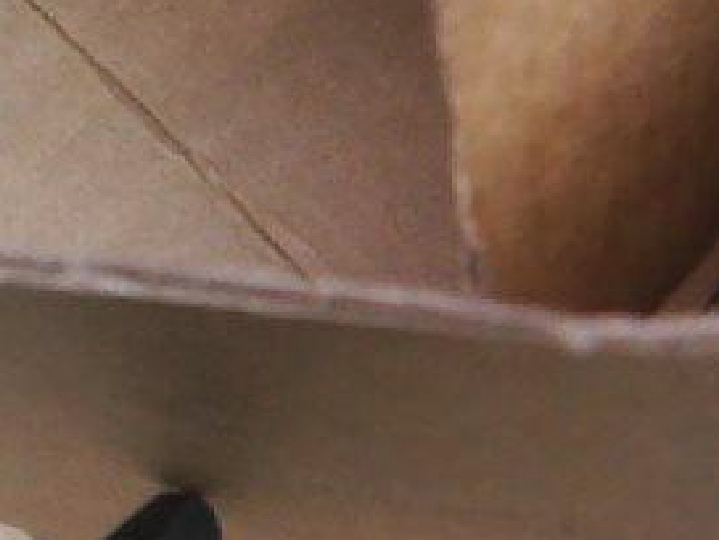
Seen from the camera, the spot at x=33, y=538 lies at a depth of 261 mm.
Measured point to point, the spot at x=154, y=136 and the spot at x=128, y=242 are 24 mm apart.
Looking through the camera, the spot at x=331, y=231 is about 268 mm away.
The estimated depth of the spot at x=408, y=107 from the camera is 274 mm.
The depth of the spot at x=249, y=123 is 281 mm.
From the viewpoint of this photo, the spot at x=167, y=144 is 284 mm away.
